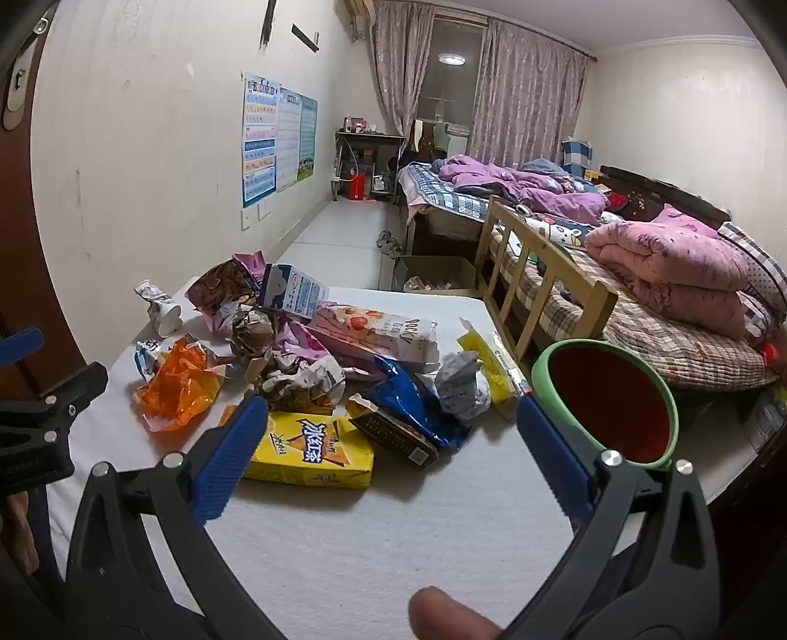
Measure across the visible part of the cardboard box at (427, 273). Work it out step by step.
Physical span ≈ 32.7 cm
Opposite edges: (393, 271), (476, 277)
Span in the image = √((476 − 393)² + (277 − 271)²) = 83 px
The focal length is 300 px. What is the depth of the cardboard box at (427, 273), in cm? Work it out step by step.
Depth = focal length × physical span / span in the image = 300 × 32.7 / 83 = 118.2 cm
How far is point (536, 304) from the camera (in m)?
0.697
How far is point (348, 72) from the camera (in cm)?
254.3
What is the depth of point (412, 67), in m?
2.450
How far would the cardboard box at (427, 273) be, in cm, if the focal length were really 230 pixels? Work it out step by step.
Depth = focal length × physical span / span in the image = 230 × 32.7 / 83 = 90.6 cm
